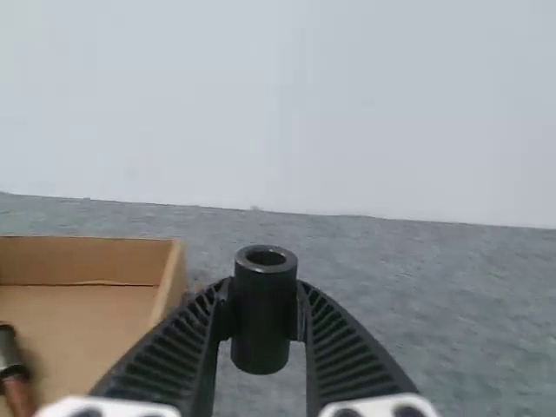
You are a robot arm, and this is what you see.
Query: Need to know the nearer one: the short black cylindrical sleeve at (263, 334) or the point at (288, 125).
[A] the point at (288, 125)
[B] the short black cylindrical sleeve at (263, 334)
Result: [B]
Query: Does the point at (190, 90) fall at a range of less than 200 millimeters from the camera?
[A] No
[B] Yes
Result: [A]
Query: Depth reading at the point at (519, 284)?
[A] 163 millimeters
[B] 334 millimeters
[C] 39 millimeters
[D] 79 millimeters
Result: [B]
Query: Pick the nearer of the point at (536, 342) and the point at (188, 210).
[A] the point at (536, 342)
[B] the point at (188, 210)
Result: [A]
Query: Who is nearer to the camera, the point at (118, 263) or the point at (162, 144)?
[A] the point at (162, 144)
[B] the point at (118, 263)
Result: [B]
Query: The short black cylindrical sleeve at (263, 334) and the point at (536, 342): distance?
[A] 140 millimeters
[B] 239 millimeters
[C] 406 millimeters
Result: [B]
